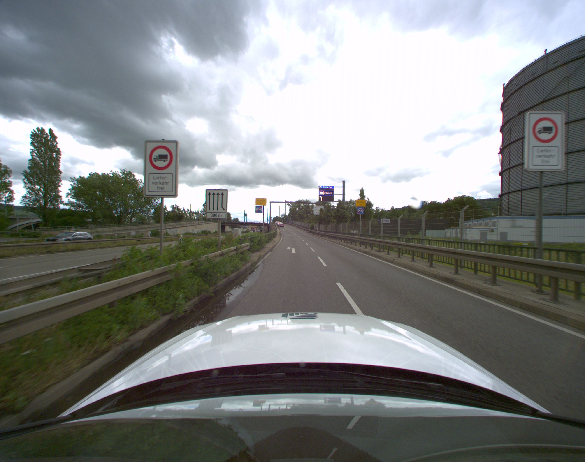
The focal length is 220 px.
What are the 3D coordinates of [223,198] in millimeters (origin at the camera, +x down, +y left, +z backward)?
(-1667, 3961, -11802)

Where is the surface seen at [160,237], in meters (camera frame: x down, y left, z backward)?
(1.14, 19.11, -30.65)

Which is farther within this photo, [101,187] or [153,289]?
[101,187]

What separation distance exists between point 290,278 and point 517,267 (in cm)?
563

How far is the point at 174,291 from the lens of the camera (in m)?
4.25

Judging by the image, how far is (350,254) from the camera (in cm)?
1364

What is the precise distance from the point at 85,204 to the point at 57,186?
522 centimetres

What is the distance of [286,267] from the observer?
8.97 metres

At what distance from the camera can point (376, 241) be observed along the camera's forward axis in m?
13.9

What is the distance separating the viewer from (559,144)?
4.92 metres

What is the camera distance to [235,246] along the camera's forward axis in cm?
1048

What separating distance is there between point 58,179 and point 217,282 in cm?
6128

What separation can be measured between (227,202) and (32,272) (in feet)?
25.5

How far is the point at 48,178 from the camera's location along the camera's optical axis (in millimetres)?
42227

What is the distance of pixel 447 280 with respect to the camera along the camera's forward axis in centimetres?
645

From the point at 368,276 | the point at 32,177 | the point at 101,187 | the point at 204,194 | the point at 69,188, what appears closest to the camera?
the point at 368,276

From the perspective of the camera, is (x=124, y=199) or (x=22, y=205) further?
(x=124, y=199)

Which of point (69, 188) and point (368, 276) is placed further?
point (69, 188)

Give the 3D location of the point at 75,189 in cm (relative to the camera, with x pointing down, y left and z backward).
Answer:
(-848, 4687, -4635)

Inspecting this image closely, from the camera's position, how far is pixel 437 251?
7867mm

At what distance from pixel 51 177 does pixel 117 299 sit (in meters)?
60.7

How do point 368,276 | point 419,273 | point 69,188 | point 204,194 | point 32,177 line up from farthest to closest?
point 69,188
point 32,177
point 204,194
point 419,273
point 368,276

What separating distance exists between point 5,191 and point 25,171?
11.2m
